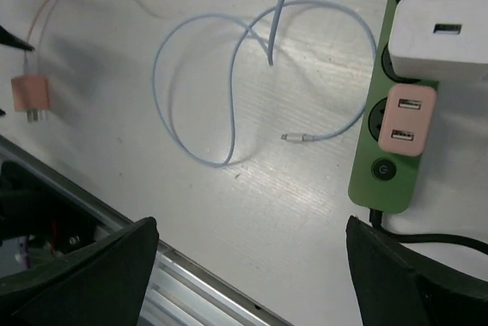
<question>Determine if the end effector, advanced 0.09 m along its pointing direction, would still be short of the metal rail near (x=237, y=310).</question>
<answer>No</answer>
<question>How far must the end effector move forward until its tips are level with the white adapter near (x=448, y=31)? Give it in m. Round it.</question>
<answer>0.09 m</answer>
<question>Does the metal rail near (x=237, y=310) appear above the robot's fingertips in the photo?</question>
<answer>No</answer>
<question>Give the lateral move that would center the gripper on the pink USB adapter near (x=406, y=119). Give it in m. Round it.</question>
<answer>0.09 m to the right</answer>
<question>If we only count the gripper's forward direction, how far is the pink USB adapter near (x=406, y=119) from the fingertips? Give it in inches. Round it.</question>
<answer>3 in</answer>
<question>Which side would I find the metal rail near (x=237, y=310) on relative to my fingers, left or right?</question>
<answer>Left</answer>
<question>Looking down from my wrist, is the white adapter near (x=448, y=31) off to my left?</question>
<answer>No</answer>
